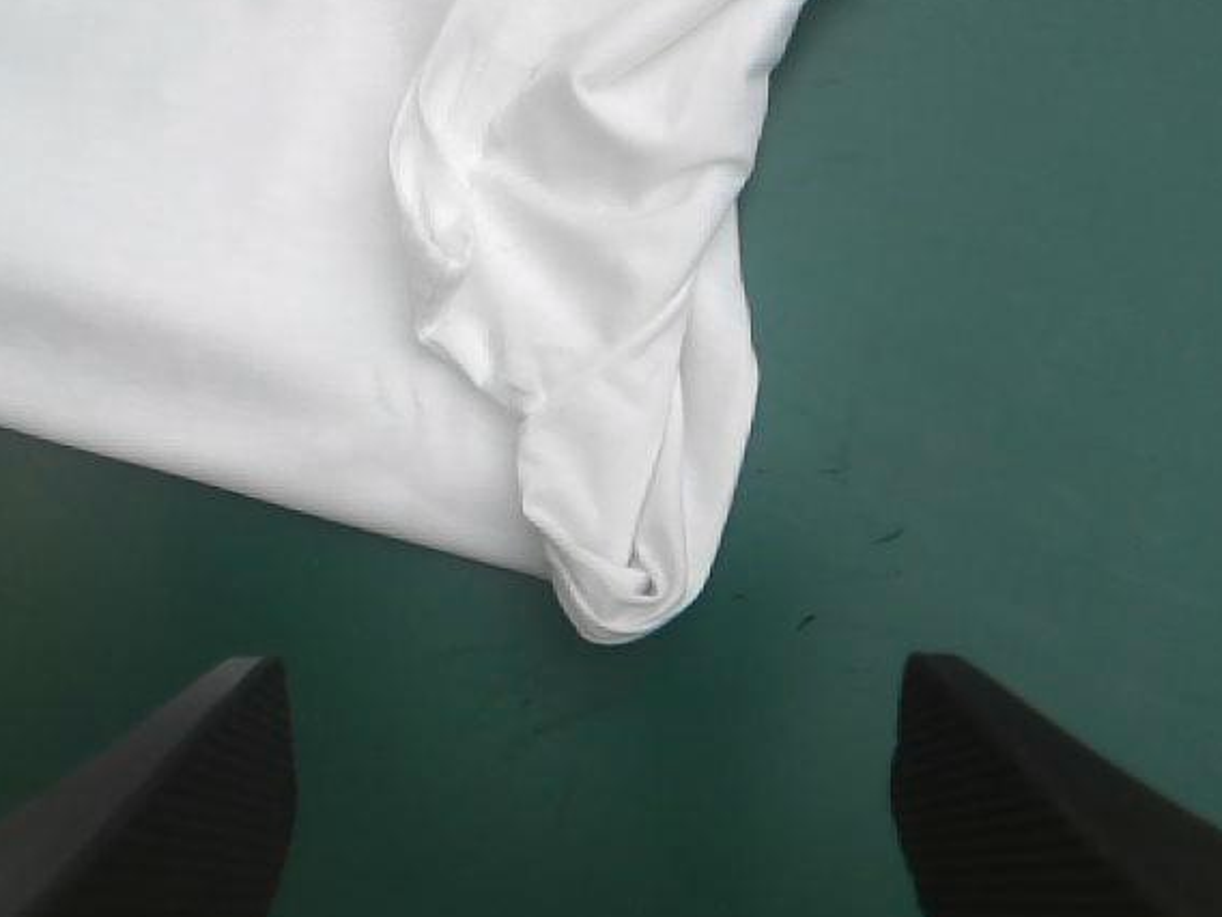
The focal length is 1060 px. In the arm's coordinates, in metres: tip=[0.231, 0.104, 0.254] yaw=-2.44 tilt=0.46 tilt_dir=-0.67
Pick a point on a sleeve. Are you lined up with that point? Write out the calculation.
Sleeve: pixel (573, 145)
Going straight down, the gripper lands at: (629, 631)
Offset right in the image ≈ -0.016 m
Offset up in the image ≈ 0.124 m
Image right, in the arm's axes = (cos(yaw), sin(yaw)) = (cos(-2.44), sin(-2.44)) = (-0.764, -0.645)
Image up, in the arm's axes = (-sin(yaw), cos(yaw)) = (0.645, -0.764)
Move = offset right * image right + offset up * image up = -0.016 * (-0.764, -0.645) + 0.124 * (0.645, -0.764) = (0.092, -0.084) m
Goal = tip + move = (0.231, 0.104) + (0.092, -0.084) = (0.323, 0.020) m
Distance to move = sqrt(0.092^2 + (-0.084)^2) = 0.125 m
Lined up (within 0.02 m)? 0.125 >= 0.02, so no
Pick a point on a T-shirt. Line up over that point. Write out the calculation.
T-shirt: pixel (364, 255)
Going straight down, the gripper lands at: (629, 631)
Offset right in the image ≈ -0.076 m
Offset up in the image ≈ 0.099 m
Image right, in the arm's axes = (cos(yaw), sin(yaw)) = (cos(-2.44), sin(-2.44)) = (-0.764, -0.645)
Image up, in the arm's axes = (-sin(yaw), cos(yaw)) = (0.645, -0.764)
Move = offset right * image right + offset up * image up = -0.076 * (-0.764, -0.645) + 0.099 * (0.645, -0.764) = (0.122, -0.027) m
Goal = tip + move = (0.231, 0.104) + (0.122, -0.027) = (0.353, 0.077) m
Distance to move = sqrt(0.122^2 + (-0.027)^2) = 0.125 m
Lined up before moving (within 0.02 m)? 0.125 >= 0.02, so no
